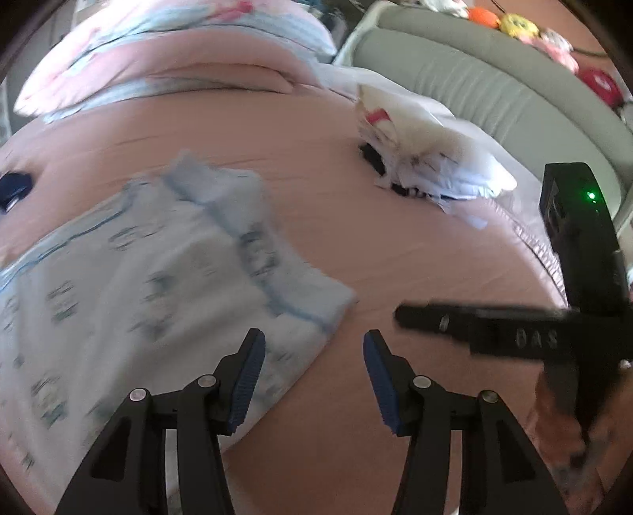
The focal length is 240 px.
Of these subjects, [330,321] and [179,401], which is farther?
[330,321]

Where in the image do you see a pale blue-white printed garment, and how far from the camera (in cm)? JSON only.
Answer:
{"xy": [131, 269], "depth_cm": 15.0}

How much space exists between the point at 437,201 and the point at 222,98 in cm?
50.4

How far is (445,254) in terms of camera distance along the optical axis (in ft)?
0.872

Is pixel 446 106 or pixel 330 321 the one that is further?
pixel 446 106

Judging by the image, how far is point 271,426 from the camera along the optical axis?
0.414 ft

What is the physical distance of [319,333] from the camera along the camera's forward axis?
165 millimetres

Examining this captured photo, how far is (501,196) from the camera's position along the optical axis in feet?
1.317

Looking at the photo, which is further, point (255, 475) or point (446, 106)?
point (446, 106)

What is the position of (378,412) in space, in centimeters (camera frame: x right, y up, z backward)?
(4.5, -9.8, -14.4)

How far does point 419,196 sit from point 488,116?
0.749 metres

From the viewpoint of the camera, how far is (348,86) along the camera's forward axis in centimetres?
70.1

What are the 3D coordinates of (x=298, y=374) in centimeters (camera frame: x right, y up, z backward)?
(-0.9, -6.7, -14.9)

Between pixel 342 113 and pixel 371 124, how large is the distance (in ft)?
0.972

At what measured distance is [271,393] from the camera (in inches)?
5.33

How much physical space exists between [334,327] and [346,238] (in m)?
0.098

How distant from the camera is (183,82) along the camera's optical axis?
0.440 metres

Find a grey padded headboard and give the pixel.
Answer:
(495, 91)

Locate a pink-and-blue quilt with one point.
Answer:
(178, 52)

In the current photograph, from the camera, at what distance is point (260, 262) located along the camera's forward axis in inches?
7.45
